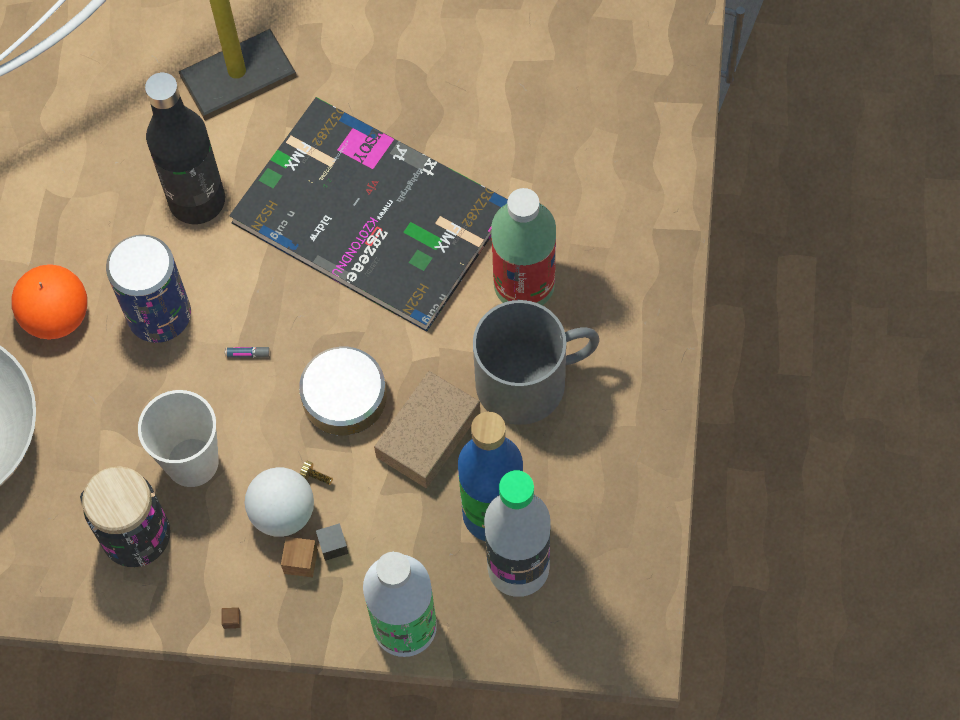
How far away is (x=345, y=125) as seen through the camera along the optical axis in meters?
2.238

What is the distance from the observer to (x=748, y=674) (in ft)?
9.025

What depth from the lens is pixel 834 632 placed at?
109.05 inches

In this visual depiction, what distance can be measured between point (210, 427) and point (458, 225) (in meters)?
0.338

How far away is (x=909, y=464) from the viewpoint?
2858mm

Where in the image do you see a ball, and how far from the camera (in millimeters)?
(279, 502), 2026 millimeters

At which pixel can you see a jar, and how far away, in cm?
(126, 516), 197.3 cm

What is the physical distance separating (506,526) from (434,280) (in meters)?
0.358

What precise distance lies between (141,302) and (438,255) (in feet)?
1.017

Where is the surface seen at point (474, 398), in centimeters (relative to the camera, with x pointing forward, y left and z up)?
(209.8, 0.5, -3.8)

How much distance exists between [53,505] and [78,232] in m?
0.300

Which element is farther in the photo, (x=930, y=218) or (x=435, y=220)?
(x=930, y=218)

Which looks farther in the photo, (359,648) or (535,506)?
(359,648)

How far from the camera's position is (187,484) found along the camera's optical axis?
82.35 inches

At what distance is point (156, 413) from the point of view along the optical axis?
204.9 cm

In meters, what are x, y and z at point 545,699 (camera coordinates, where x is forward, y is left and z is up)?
(2.744, -0.084, -0.437)

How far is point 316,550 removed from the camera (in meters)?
2.065

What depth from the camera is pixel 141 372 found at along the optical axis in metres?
2.152
